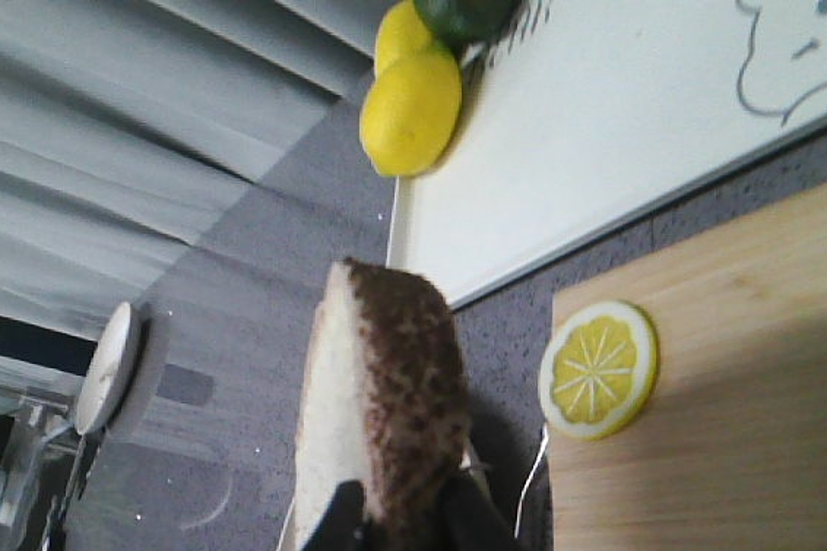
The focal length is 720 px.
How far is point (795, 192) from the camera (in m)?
0.262
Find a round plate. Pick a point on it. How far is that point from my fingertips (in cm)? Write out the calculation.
Where the fingertips would meet: at (417, 531), depth ≈ 11.7 cm
Round plate: at (113, 361), depth ≈ 111.1 cm
Forward = object depth - fingertip depth = 111.1 - 11.7 = 99.4 cm
Right of the fingertips ≈ -44.1 cm
Down from the fingertips ≈ 1.1 cm
Straight-line distance = √(forward² + right² + down²) = √(99.4² + (-44.1)² + 1.1²) = 108.7 cm
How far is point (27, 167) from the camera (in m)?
0.874
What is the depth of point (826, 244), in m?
0.229
